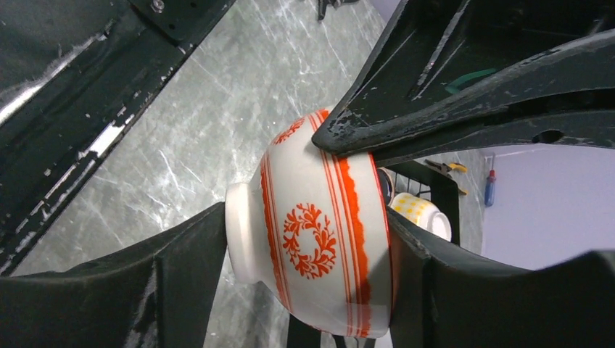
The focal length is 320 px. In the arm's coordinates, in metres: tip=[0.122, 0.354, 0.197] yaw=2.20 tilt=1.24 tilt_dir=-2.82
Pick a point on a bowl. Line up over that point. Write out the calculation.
Bowl: at (306, 215)
Spot straight below the gripper: (172, 231)
Offset right in the picture ≈ -0.021 m (as if seen from straight overhead; perspective puts the point's pixel right of the landing spot)
Offset up in the picture ≈ -0.007 m (as if seen from straight overhead; perspective puts the point's pixel above the landing spot)
Picture right, in the arm's axes = (cos(yaw), sin(yaw)) = (cos(2.20), sin(2.20)) = (-0.589, 0.808)
Picture up, in the arm's axes = (-sin(yaw), cos(yaw)) = (-0.808, -0.589)
Move = offset right * picture right + offset up * picture up = -0.021 * (-0.589, 0.808) + (-0.007) * (-0.808, -0.589) = (0.018, -0.013) m
New position = tip + move = (0.122, 0.354) + (0.018, -0.013) = (0.140, 0.341) m
Distance to move = sqrt(0.018^2 + (-0.013)^2) = 0.022 m
Already lined up (within 0.02 m)? 0.022 >= 0.02, so no
